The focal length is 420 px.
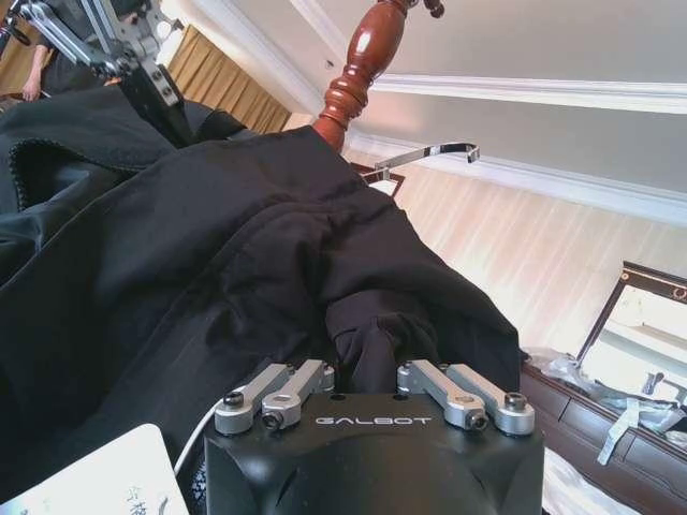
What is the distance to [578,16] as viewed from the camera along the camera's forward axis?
88.75 inches

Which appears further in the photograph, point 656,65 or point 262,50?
point 262,50

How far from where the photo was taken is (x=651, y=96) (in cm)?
242.2

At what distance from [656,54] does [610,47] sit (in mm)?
224

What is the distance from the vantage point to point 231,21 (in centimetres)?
404.4

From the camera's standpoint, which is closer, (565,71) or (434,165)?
(565,71)

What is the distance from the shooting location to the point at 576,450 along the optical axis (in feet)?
8.113

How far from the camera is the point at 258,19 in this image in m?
4.011

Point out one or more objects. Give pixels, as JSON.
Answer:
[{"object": "black cloth", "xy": [371, 333]}]

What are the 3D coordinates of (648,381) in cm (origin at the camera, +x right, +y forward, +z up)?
(204.8, 274.9, -79.9)

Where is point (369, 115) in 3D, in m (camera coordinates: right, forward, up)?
(0.339, 4.626, 1.607)

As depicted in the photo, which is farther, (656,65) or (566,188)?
(566,188)

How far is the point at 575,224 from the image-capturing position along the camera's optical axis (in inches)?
135.78

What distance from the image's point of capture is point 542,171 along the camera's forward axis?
373.9 cm

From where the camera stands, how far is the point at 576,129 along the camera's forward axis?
9.687 feet

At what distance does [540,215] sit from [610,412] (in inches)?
70.31

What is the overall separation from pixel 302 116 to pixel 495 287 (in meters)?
3.135

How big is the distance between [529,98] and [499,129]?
1.878 ft
